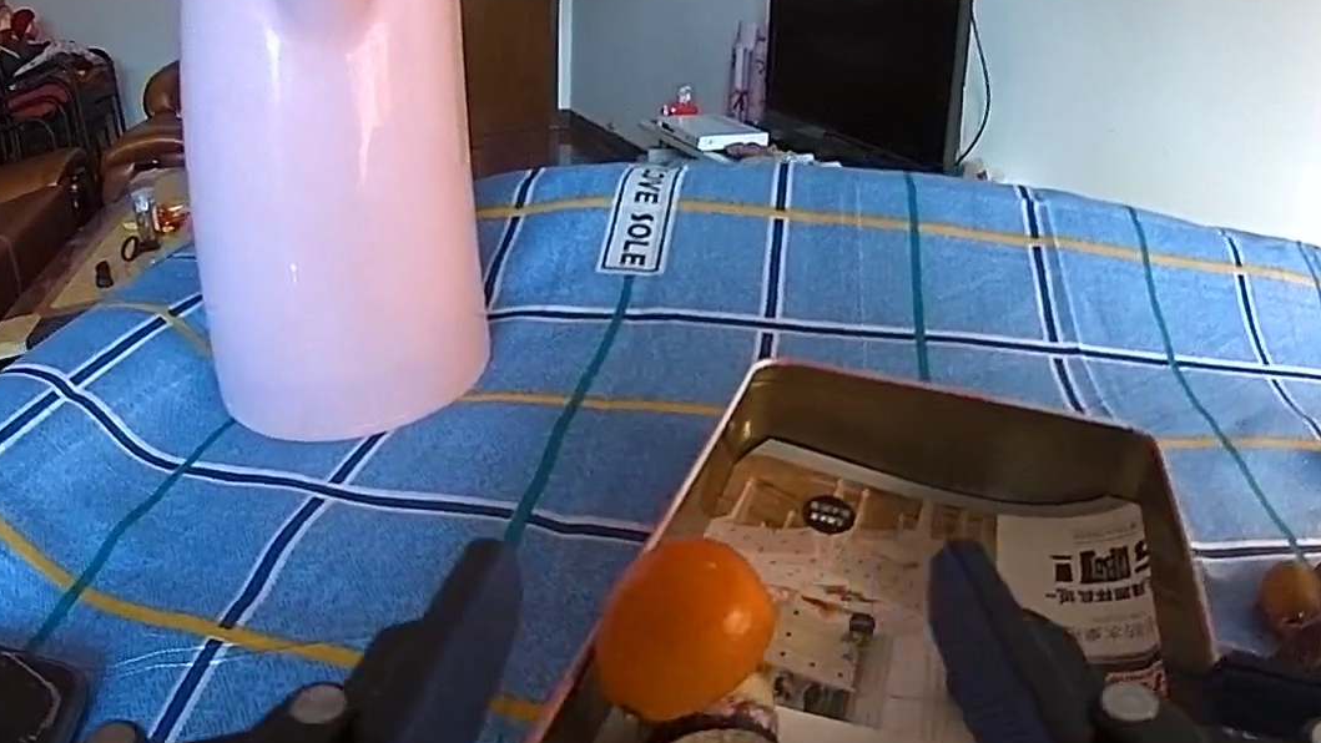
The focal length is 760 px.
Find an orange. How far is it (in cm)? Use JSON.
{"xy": [691, 615], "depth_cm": 14.1}
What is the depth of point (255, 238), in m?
0.25
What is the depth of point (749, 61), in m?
2.35
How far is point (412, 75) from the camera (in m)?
0.26
